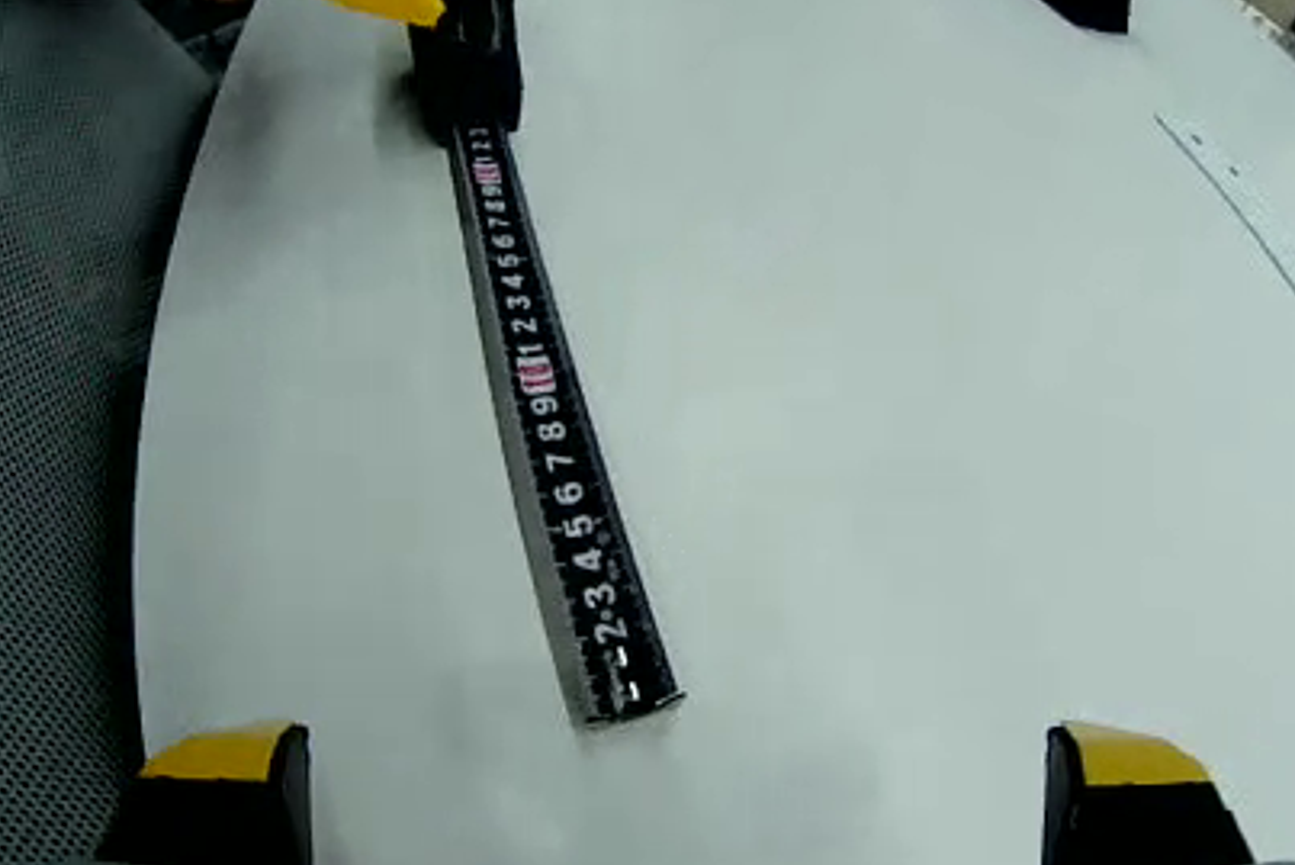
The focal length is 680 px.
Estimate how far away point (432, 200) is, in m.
0.255
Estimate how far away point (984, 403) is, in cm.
21.9
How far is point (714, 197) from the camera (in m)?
0.260
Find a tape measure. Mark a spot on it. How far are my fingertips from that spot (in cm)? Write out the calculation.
Where the fingertips would meet: pixel (676, 728), depth ~ 12.5 cm
Tape measure: pixel (612, 664), depth ~ 16.3 cm
Ahead = object depth - fingertip depth = 16.3 - 12.5 = 3.8 cm
Right of the fingertips ~ -1.5 cm
Down from the fingertips ~ 0.0 cm
Total distance = sqrt(ahead**2 + right**2 + down**2) = sqrt(3.8**2 + (-1.5)**2 + 0.0**2) = 4.1 cm
